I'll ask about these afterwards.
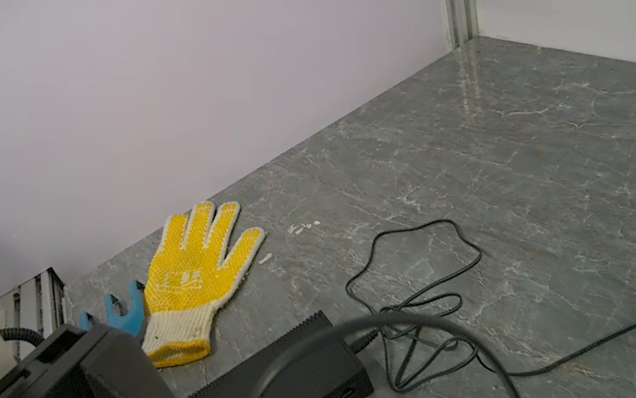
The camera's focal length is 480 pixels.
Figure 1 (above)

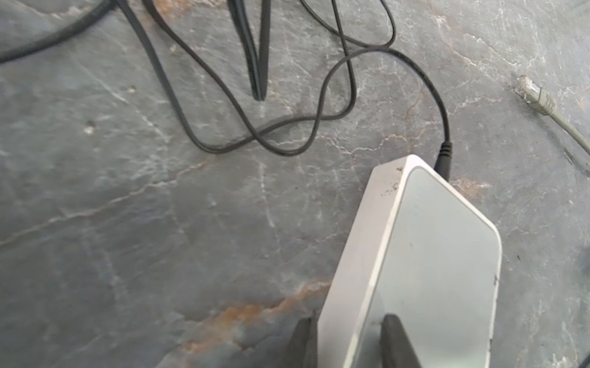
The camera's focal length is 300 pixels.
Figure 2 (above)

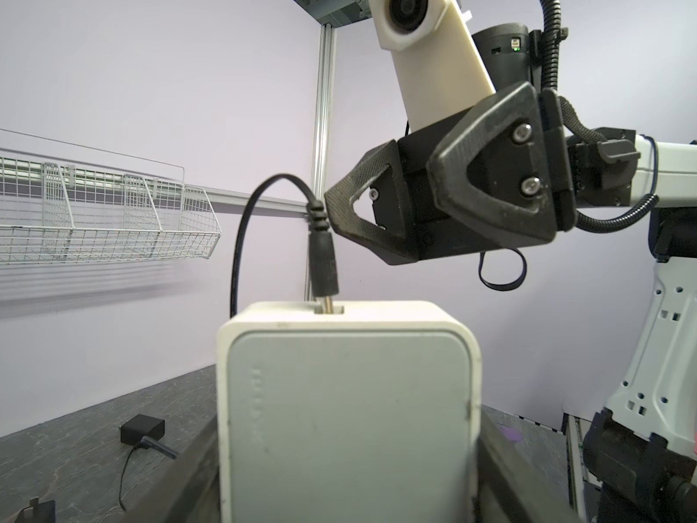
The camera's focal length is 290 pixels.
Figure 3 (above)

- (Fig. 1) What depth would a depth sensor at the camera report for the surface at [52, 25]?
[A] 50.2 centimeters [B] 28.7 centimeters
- [A]
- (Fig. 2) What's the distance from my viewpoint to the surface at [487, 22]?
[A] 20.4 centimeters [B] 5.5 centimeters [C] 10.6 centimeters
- [A]
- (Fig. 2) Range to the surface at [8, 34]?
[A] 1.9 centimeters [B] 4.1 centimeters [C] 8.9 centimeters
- [C]
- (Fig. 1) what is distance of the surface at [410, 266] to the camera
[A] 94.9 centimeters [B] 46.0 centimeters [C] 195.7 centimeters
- [B]
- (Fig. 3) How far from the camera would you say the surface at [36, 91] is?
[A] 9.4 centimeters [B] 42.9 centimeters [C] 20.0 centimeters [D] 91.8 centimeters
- [B]
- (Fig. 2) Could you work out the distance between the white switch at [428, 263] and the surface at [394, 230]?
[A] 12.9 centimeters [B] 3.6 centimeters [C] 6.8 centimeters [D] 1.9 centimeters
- [D]
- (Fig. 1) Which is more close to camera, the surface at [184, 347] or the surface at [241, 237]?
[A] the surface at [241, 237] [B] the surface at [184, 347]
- [B]
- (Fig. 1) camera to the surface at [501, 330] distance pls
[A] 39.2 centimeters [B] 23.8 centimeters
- [A]
